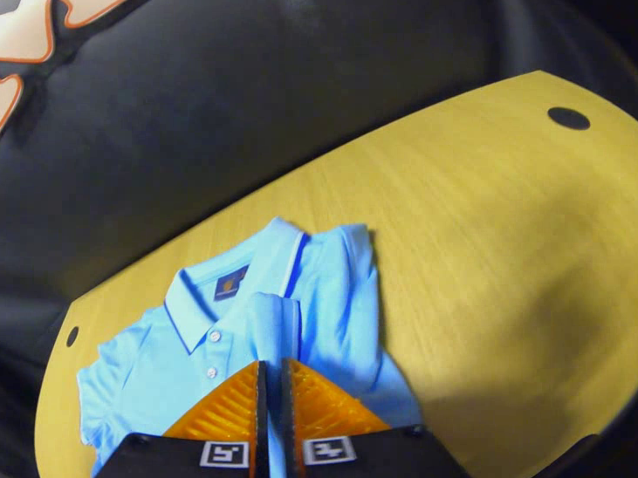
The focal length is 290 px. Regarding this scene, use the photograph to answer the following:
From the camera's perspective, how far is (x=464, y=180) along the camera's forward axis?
0.212m

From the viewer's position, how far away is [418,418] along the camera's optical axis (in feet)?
0.371

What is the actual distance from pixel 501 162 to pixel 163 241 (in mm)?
442

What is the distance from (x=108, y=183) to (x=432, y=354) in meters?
0.390

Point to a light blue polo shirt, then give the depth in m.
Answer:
[167, 349], 0.220 m

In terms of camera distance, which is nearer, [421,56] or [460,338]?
[460,338]

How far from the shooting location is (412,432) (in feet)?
0.217

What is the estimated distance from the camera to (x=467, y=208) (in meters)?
0.193

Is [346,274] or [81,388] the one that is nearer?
[346,274]

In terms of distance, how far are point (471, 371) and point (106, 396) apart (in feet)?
1.191

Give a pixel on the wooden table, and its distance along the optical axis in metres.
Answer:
(497, 227), 0.170 metres

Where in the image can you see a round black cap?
[568, 119]

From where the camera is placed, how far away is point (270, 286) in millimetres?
226

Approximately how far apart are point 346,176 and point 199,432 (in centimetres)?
27.5

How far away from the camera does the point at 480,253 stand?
0.165 m

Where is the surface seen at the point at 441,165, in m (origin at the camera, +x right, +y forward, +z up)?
(0.117, 0.236, 0.077)

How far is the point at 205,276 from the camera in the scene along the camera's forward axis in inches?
11.03

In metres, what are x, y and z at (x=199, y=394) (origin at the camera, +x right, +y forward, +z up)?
(-0.089, 0.173, -0.141)

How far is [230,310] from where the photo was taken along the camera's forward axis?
0.223 metres

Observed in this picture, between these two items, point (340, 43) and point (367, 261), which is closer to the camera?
point (367, 261)
